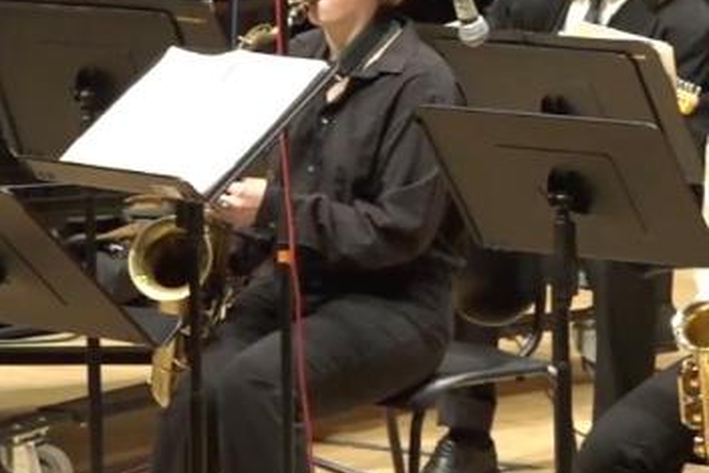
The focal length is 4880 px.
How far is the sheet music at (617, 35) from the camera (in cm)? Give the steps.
Edges: (566, 28), (678, 77)
Actual span ~ 24.9 cm
Apparent span = sqrt((678 - 566)**2 + (77 - 28)**2) = 122 px
Depth = focal length * actual span / apparent span = 4880 * 24.9 / 122 = 996.0 cm
